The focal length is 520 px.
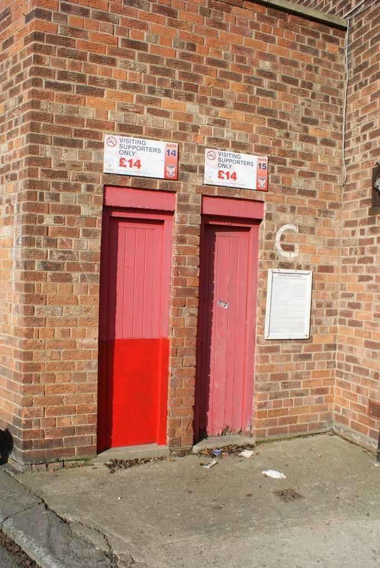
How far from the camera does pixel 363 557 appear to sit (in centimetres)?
374

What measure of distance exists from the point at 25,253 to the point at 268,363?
296 cm

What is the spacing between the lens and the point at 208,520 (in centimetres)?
420

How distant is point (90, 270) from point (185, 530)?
2.49 meters

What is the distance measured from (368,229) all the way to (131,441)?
3.59 metres

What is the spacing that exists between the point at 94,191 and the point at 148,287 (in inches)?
44.9

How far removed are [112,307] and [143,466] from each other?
64.4 inches

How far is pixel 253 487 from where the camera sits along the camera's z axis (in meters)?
4.84

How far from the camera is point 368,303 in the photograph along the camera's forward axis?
6012 mm

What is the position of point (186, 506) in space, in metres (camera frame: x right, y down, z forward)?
(-0.03, 1.89, 4.42)

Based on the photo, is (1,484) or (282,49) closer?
(1,484)

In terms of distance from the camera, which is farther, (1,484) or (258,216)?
(258,216)

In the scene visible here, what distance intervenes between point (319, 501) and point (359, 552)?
2.68 ft

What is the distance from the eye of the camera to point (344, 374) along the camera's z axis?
20.8ft

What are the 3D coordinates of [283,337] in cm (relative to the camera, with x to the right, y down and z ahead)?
(109, 63, 609)

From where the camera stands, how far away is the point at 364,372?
19.8ft

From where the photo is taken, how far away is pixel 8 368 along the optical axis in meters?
5.14

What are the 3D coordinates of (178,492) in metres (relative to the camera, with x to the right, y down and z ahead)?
(-0.10, 1.88, 4.69)

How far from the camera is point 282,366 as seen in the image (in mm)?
6105

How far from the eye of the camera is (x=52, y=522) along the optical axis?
400 centimetres

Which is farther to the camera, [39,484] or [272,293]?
[272,293]
